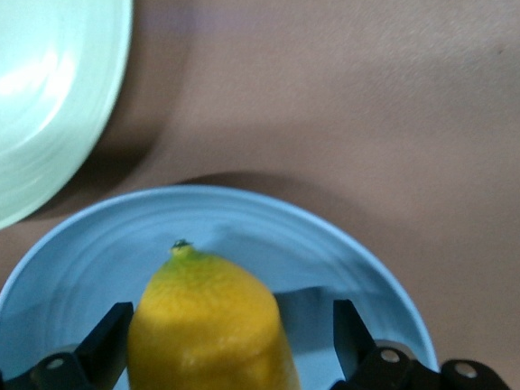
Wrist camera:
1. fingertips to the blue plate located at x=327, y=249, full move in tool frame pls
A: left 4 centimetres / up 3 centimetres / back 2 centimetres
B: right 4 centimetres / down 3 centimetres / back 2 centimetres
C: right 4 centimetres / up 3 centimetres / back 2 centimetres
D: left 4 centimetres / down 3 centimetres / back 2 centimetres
C: right 4 centimetres / up 3 centimetres / back 2 centimetres
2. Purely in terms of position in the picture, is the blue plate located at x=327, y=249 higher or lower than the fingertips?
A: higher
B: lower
A: higher
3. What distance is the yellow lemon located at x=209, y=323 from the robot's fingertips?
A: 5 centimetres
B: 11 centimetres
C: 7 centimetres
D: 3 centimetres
A: 5 centimetres
